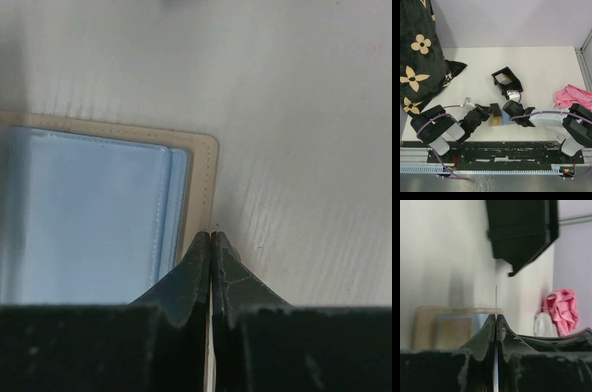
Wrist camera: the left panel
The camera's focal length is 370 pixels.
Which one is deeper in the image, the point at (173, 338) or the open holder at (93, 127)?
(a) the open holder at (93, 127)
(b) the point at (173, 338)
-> (a)
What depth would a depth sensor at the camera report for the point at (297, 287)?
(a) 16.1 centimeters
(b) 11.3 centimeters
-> (a)
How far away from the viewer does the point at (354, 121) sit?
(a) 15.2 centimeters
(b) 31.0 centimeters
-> (a)
